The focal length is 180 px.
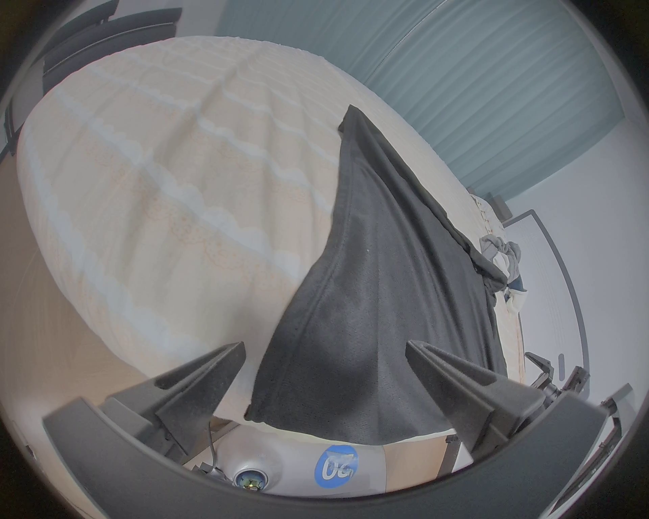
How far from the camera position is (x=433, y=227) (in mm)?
266

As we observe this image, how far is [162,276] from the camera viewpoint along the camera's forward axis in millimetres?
74

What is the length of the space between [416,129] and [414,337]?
1672 millimetres

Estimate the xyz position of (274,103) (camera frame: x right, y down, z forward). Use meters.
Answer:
(-0.068, -0.213, 0.187)

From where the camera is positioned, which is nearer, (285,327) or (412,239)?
(285,327)

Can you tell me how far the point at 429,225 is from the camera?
25.8 cm

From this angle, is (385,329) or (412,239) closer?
(385,329)

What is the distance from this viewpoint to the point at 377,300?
132 millimetres

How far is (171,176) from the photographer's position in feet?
0.303

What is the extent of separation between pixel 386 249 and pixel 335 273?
7.4 cm

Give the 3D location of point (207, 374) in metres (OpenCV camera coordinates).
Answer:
(-0.048, 0.048, 0.056)

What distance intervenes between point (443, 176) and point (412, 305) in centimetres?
77.8

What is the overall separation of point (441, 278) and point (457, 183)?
3.625 ft

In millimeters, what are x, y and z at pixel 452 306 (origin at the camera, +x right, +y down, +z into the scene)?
(181, 68, 209)

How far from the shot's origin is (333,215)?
0.155 meters

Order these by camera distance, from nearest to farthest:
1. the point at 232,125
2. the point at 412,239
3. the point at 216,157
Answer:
the point at 216,157
the point at 232,125
the point at 412,239

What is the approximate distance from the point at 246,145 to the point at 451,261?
0.331 meters

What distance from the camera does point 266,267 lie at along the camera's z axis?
4.32 inches

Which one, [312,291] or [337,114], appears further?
[337,114]

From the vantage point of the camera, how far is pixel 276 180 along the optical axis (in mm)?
140

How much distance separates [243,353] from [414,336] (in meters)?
0.148

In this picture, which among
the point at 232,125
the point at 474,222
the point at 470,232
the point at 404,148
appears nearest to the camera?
the point at 232,125

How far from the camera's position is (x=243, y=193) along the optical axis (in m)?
0.120
